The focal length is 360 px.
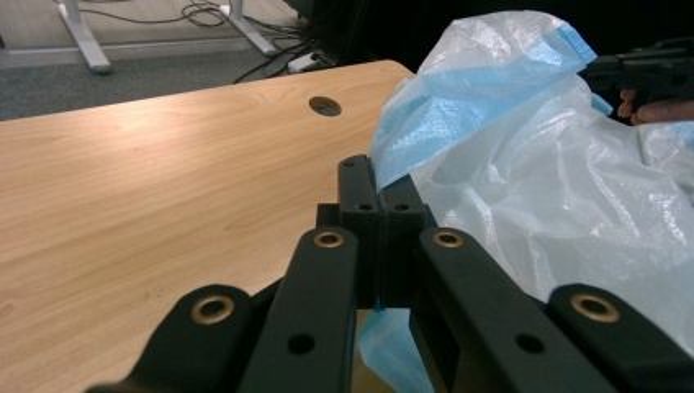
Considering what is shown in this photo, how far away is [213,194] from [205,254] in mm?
71

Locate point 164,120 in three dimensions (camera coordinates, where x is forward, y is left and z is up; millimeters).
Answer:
(403, 206, 86)

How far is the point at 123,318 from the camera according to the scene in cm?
25.5

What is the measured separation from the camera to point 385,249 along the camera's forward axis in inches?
3.45

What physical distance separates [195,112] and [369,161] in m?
0.371

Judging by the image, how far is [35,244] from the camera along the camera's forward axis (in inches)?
10.68

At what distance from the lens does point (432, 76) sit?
0.120m

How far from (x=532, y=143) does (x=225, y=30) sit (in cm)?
202.6

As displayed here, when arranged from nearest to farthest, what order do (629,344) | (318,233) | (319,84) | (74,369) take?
1. (629,344)
2. (318,233)
3. (74,369)
4. (319,84)

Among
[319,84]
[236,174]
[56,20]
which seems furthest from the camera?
[56,20]

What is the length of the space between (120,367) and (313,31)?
1982 mm

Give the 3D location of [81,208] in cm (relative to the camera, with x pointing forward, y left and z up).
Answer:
(30.2, 22.7, -1.1)

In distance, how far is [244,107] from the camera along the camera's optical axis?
461 millimetres

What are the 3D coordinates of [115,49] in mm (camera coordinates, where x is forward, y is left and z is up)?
(1472, 963, 611)

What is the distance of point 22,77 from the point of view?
1.226m

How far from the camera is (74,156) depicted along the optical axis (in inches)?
13.20

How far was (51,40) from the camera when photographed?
1.394 metres

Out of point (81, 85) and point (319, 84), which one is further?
point (81, 85)

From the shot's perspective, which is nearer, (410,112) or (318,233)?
(318,233)

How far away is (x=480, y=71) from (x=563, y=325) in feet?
0.301

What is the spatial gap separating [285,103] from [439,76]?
400 millimetres

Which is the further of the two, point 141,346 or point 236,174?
point 236,174

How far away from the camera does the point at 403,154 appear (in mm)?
108
